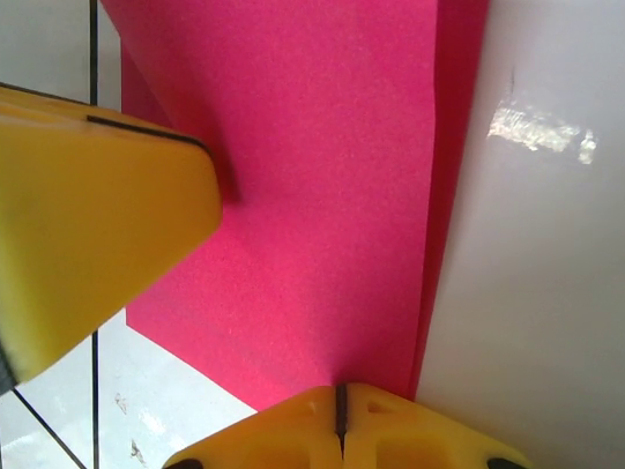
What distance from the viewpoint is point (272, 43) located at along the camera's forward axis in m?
0.084

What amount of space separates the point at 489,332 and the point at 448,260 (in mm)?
13

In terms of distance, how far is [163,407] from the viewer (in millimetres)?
141

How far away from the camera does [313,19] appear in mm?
78

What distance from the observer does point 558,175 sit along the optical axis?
6.3 cm

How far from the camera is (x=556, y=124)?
6.2cm

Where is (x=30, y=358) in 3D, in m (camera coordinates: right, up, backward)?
(-0.037, -0.016, -0.061)

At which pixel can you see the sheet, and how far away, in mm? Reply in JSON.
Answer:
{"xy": [311, 192], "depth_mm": 88}

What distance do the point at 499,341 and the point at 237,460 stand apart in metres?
0.045

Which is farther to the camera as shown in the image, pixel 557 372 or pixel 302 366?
pixel 302 366

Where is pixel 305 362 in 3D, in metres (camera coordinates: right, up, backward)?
(-0.001, -0.028, -0.099)

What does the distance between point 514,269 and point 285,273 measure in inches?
1.83

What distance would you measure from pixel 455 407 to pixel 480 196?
0.038m

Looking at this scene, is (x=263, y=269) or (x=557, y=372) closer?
(x=557, y=372)

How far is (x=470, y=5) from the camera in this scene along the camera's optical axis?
0.212ft

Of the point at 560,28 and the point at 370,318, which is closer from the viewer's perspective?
the point at 560,28

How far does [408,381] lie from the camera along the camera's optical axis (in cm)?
8.4

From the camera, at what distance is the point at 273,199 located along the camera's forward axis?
9.4 centimetres
